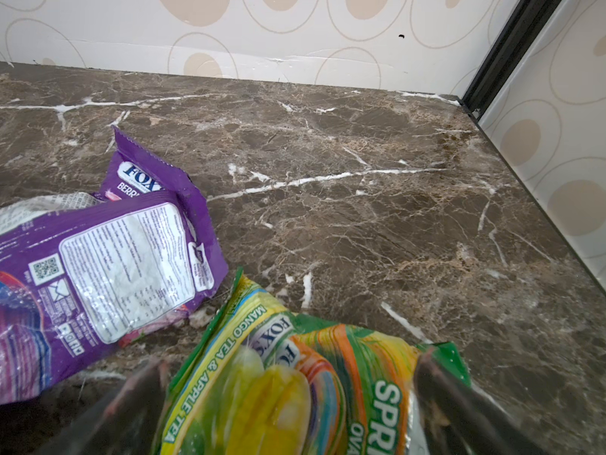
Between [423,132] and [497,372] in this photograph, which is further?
[423,132]

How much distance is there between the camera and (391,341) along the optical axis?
139 mm

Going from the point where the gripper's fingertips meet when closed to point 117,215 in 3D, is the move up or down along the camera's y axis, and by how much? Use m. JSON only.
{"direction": "up", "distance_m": 0.056}

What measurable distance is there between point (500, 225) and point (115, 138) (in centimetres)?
32.6

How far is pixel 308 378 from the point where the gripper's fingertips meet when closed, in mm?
30

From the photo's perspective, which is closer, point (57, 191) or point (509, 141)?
point (57, 191)

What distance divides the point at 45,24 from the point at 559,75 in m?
0.665

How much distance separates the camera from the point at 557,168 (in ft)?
1.052

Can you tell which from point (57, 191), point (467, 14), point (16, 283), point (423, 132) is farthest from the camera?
point (467, 14)

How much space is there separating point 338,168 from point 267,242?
11.2 cm

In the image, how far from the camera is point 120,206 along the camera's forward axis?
14.5 centimetres

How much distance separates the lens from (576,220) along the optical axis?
0.976 feet

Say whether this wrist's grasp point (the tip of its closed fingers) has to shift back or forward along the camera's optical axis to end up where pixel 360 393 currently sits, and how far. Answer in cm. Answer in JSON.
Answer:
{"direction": "forward", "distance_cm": 2.1}

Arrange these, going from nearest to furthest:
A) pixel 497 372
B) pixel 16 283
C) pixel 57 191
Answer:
pixel 16 283 < pixel 497 372 < pixel 57 191

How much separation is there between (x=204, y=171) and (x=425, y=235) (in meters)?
0.208

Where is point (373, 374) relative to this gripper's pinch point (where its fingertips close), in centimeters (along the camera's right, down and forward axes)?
(3.8, 1.3, 2.5)

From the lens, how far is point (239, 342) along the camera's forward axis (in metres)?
0.130

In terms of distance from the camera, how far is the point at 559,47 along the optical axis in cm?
32.5

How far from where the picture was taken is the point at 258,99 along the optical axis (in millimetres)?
324

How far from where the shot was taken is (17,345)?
0.109m

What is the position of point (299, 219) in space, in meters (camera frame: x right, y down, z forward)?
(-0.004, -0.007, 0.219)

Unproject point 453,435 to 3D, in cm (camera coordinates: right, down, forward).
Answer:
(4.3, 5.6, 7.6)

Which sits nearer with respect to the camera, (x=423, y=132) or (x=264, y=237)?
(x=264, y=237)

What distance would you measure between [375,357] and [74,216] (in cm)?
17.7

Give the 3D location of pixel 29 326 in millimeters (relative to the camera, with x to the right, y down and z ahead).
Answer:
(-130, 44, 112)

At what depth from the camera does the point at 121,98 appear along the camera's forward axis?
0.965 ft

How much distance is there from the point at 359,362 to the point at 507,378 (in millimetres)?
112
